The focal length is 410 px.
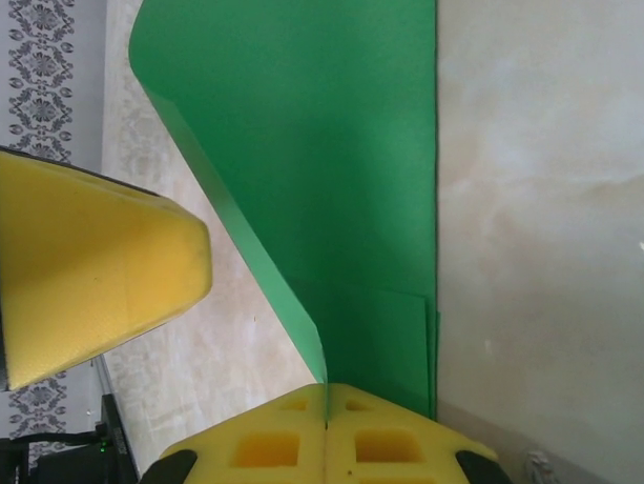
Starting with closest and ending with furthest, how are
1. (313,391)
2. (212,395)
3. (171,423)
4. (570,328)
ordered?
(570,328), (313,391), (212,395), (171,423)

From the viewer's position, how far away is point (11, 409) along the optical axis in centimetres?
58.5

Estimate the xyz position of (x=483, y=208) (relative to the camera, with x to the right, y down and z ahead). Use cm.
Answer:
(2.8, -0.6, 7.1)

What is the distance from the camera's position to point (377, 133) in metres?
0.090

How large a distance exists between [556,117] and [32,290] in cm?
9.5

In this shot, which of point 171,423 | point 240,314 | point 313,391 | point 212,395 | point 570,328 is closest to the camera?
point 570,328

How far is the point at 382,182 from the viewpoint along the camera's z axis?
8.9cm

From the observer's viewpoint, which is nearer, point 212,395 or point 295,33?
point 295,33

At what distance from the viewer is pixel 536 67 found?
6.4cm

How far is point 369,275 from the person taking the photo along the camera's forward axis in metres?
0.092

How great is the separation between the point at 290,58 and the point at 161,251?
0.054m

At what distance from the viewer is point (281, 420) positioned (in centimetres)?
7.2

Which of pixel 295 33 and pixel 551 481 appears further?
pixel 295 33

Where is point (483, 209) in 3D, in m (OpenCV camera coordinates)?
(0.028, -0.006, 0.071)

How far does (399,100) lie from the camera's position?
86mm

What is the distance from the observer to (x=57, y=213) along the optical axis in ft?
0.252

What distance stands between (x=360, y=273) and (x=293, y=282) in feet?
0.057

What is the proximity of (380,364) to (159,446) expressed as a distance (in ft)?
0.775

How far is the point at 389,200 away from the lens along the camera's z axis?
88 mm

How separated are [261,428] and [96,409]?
60.3cm

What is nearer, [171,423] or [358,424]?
[358,424]

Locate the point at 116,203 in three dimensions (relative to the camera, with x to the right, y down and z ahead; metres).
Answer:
(-0.040, -0.007, 0.081)

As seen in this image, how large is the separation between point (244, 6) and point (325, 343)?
83mm
